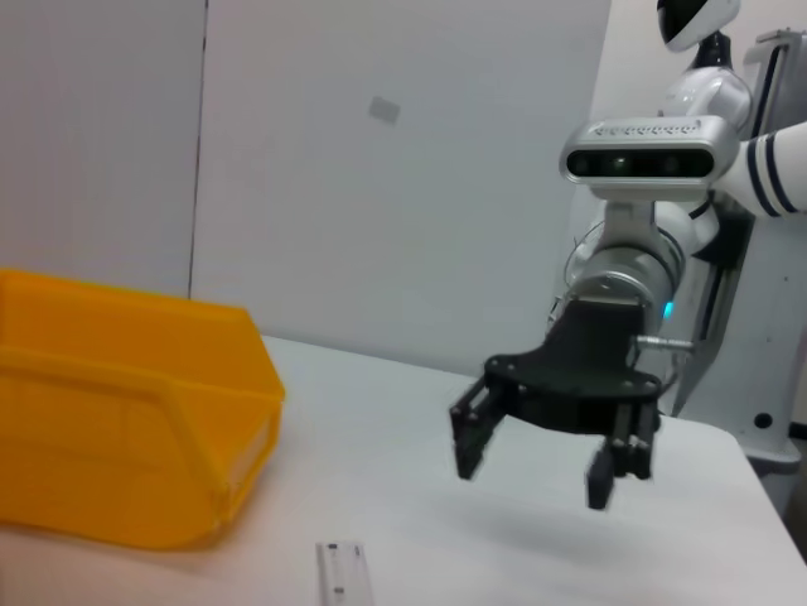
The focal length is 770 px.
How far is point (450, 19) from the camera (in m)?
0.76
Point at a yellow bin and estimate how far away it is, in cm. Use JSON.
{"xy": [141, 400], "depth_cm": 42.6}
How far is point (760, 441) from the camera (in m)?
2.02
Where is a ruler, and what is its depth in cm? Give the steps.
Location: (343, 564)
Endpoints: (320, 576), (367, 572)
Size in the image = sqrt((367 - 320)**2 + (576 - 572)**2) = 47 px
Physical size ~ 3.0 cm
Distance from the camera = focal length * physical size / size in the image = 770 * 3.0 / 47 = 49.1 cm
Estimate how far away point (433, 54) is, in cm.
76.8
